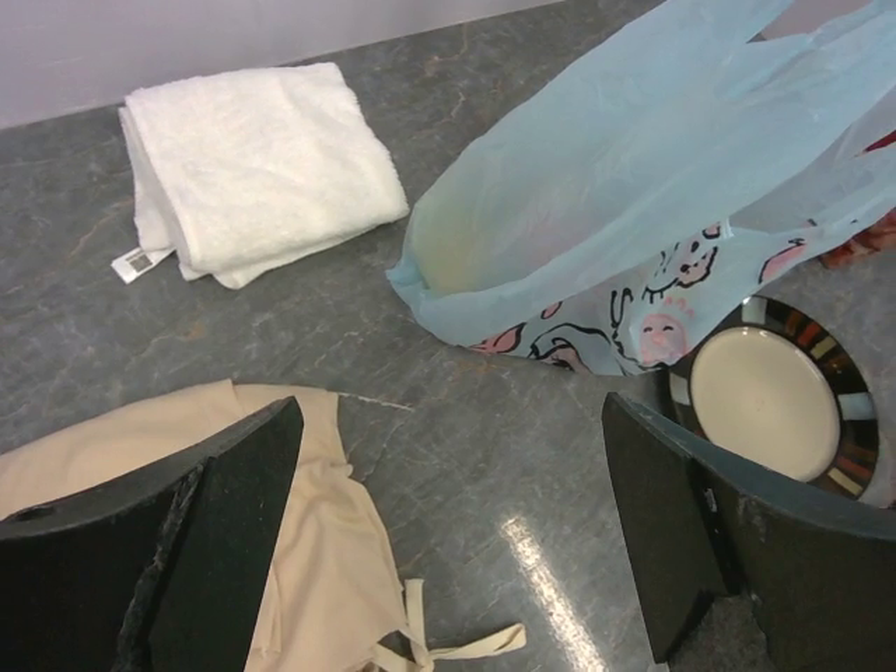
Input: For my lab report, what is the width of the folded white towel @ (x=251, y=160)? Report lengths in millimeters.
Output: 232 millimeters
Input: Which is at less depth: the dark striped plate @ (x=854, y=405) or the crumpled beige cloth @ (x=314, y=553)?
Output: the crumpled beige cloth
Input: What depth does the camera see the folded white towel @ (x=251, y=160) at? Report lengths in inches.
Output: 19.3 inches
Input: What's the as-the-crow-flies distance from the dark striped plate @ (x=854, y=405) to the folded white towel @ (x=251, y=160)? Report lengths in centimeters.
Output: 62.4 centimeters
